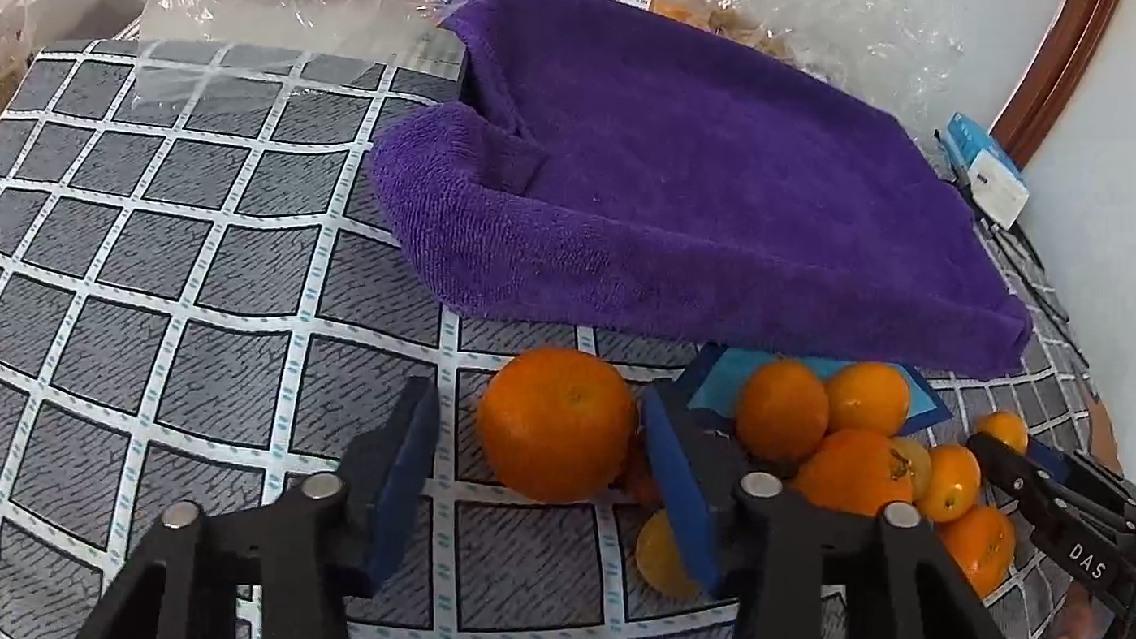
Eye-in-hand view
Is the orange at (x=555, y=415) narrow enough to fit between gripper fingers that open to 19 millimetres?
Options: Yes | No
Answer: No
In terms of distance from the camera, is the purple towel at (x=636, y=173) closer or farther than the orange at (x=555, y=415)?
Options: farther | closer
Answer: farther
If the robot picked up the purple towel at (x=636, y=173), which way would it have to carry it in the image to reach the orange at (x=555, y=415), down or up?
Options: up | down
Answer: down
